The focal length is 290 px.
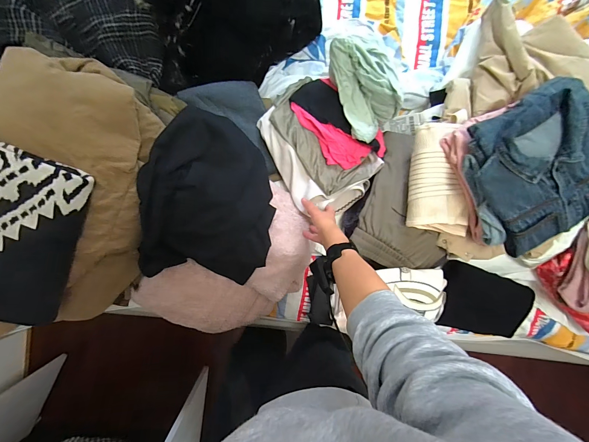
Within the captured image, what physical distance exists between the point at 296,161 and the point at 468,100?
436mm

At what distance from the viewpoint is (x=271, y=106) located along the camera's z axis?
0.803 metres

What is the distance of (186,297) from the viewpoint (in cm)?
72.9

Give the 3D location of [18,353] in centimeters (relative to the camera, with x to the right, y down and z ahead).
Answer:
(-114.0, 54.8, 118.9)

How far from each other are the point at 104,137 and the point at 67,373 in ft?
4.521

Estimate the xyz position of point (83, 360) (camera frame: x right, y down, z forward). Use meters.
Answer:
(-1.001, 0.660, 1.362)

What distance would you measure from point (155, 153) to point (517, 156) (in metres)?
0.683

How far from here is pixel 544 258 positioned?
2.492 ft

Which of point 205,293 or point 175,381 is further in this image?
point 175,381

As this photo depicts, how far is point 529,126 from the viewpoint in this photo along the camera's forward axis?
537 mm

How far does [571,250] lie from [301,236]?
28.48 inches

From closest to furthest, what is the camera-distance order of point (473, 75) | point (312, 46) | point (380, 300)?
point (380, 300)
point (473, 75)
point (312, 46)

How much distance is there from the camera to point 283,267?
71.0cm

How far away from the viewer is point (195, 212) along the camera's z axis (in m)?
0.572

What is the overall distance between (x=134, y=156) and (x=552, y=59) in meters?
0.933

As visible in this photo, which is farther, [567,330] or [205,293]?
[567,330]

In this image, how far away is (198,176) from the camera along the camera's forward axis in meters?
0.539

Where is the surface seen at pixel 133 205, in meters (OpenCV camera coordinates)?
(-0.323, -0.032, 0.579)

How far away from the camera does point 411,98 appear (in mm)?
774

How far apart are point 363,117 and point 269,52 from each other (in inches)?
11.93

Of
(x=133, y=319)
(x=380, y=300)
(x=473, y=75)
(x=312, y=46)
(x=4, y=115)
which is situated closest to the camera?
(x=380, y=300)

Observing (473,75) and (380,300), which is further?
(473,75)

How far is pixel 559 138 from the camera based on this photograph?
0.558 meters
